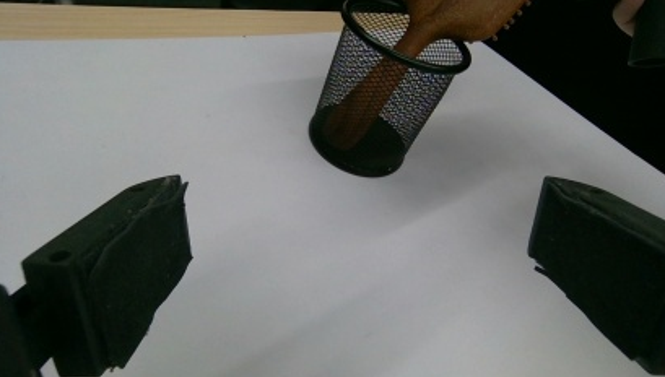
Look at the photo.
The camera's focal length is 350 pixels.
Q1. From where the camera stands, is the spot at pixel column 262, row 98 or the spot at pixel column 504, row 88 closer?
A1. The spot at pixel column 262, row 98.

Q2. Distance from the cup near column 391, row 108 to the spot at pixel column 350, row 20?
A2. Around 58 mm.

